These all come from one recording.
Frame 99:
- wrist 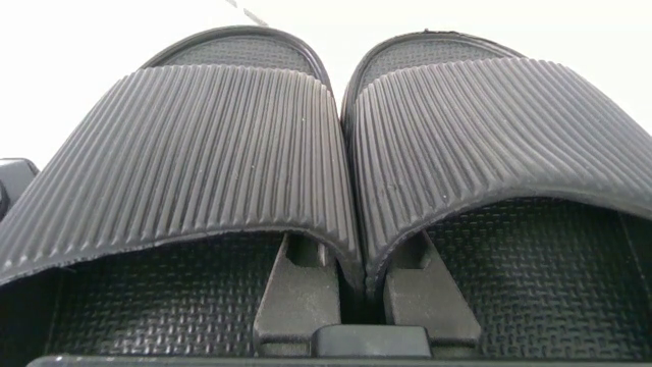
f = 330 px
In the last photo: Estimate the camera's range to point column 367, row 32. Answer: approx. 0.326 metres
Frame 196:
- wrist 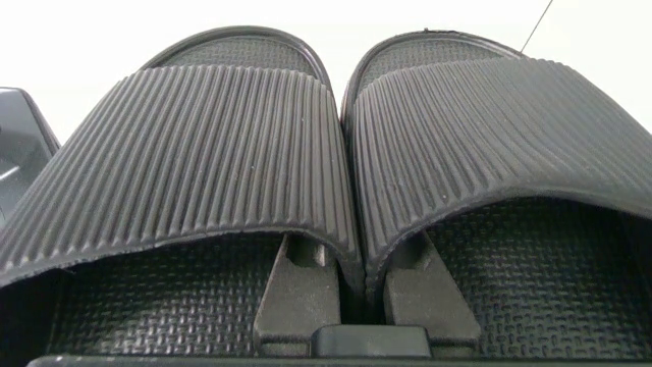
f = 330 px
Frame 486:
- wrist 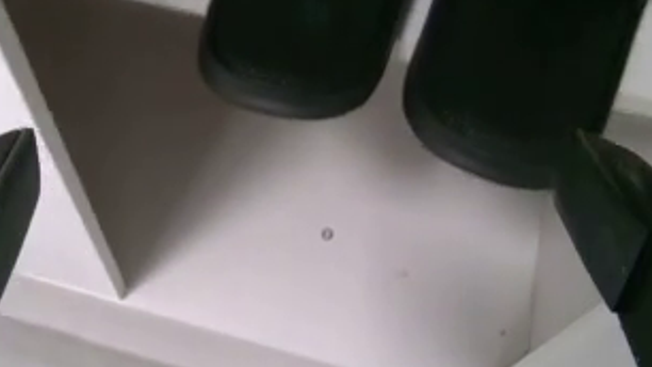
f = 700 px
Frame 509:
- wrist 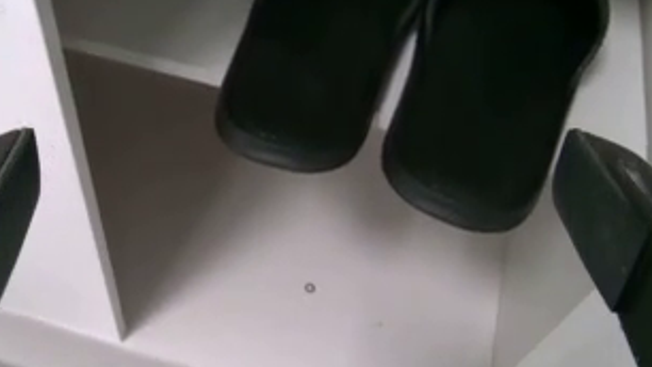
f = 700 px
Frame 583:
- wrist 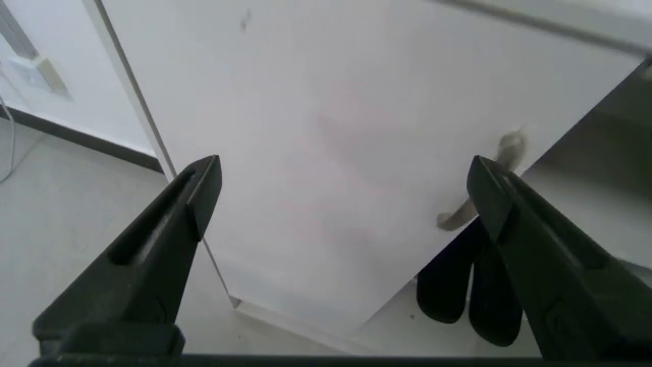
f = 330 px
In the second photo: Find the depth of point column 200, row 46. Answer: approx. 0.162 metres
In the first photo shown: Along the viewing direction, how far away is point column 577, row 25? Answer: approx. 0.305 metres
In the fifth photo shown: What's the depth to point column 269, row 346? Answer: approx. 0.654 metres
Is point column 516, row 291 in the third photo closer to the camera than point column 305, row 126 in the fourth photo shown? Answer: no
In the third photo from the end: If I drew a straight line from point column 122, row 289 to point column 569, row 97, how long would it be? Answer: approx. 0.280 metres
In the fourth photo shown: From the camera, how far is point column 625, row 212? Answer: approx. 0.112 metres
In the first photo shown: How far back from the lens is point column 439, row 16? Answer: approx. 0.326 metres
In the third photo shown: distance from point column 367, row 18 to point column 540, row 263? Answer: approx. 0.237 metres
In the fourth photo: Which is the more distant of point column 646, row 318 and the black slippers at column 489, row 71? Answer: the black slippers at column 489, row 71
